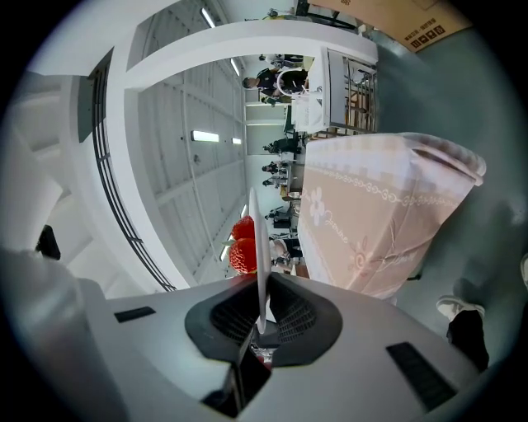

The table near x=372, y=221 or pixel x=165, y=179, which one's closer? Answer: The table near x=372, y=221.
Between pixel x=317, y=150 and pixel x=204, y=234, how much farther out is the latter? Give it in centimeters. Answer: 246 cm.
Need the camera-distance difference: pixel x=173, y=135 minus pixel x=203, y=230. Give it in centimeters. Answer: -115 cm.
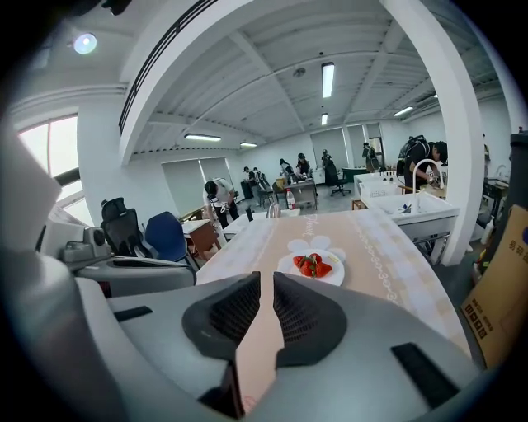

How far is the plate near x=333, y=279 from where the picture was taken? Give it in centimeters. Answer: 22 cm.
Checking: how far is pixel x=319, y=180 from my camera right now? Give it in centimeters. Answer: 499 cm.
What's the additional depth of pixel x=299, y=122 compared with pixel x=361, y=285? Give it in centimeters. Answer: 355 cm.
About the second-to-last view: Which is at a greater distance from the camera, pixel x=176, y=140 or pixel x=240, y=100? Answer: Pixel x=240, y=100.
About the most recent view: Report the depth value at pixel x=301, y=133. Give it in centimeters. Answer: 475 cm.
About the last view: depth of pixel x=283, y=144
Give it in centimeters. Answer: 503 cm.
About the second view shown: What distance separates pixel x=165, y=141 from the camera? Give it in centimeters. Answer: 245 cm.
